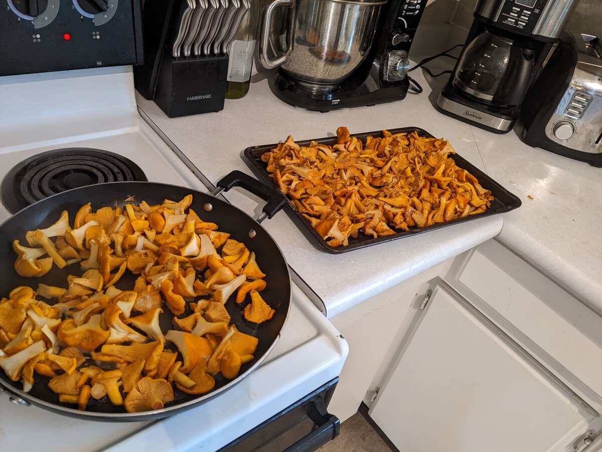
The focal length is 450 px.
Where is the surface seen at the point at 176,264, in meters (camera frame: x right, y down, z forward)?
(-0.15, 0.05, 0.54)

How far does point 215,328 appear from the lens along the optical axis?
496 mm

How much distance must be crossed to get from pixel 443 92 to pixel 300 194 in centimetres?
60

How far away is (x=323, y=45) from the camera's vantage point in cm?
94

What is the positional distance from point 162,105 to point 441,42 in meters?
0.99

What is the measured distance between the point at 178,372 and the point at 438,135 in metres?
0.83

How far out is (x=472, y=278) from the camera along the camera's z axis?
2.95 feet

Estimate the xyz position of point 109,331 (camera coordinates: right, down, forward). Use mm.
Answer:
(-196, 107, 464)

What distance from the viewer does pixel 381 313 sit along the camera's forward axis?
86cm

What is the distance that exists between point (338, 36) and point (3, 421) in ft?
2.74

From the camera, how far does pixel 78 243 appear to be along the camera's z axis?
565mm

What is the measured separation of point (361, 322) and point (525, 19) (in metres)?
0.72

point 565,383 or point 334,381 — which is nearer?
point 334,381

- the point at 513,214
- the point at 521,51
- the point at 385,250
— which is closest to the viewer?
the point at 385,250

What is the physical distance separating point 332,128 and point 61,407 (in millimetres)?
755

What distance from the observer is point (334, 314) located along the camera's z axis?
616mm

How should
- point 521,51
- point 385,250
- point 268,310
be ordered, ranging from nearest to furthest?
point 268,310 → point 385,250 → point 521,51

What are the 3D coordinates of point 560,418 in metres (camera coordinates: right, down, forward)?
(0.47, 0.35, 0.83)

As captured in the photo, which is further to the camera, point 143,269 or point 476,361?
point 476,361

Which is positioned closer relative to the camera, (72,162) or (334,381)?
(334,381)

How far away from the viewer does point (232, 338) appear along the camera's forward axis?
0.49 metres

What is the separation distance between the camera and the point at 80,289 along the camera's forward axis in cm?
51

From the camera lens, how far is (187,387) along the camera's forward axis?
0.45 metres
